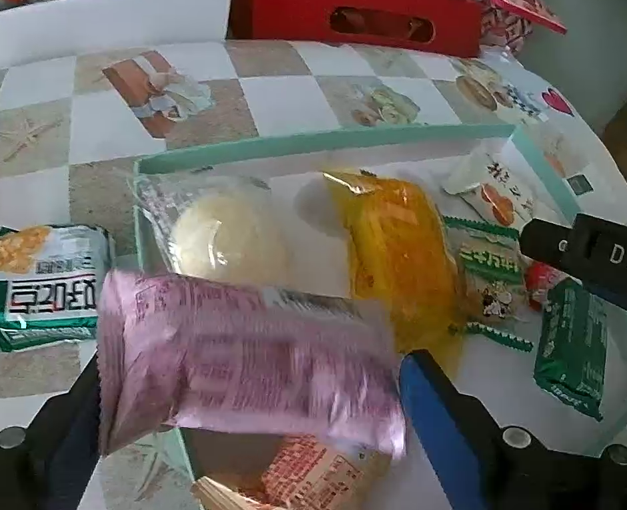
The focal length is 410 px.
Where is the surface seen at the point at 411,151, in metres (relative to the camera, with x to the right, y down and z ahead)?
(0.070, -0.071, 0.275)

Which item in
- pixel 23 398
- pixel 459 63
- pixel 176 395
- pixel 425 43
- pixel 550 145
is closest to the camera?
pixel 176 395

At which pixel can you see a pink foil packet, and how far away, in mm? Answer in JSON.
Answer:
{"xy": [249, 362], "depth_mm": 103}

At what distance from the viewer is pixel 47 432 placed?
6.6 cm

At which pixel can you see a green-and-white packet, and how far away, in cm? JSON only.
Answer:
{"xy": [43, 288], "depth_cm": 14.8}

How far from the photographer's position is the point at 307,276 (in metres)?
0.212

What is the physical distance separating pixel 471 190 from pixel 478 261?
0.231ft

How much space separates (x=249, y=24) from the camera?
37.5cm

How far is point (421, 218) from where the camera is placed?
0.636ft

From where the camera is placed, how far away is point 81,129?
0.224 metres

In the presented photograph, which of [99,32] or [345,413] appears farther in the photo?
[99,32]

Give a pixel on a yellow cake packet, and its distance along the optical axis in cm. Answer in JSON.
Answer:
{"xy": [396, 248], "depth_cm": 18.8}

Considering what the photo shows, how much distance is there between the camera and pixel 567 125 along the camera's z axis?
393 mm

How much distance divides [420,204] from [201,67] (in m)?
0.199

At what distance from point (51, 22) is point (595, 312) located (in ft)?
1.512

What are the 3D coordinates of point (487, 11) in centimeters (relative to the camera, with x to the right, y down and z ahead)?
(29.0, -37.8, 52.6)

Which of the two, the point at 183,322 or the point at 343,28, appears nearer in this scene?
the point at 183,322

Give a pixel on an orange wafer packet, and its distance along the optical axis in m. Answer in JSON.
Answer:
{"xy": [296, 502], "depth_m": 0.119}

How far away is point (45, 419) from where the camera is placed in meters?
0.069

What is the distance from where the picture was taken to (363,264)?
0.644 feet

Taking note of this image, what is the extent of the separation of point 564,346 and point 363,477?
0.478 feet
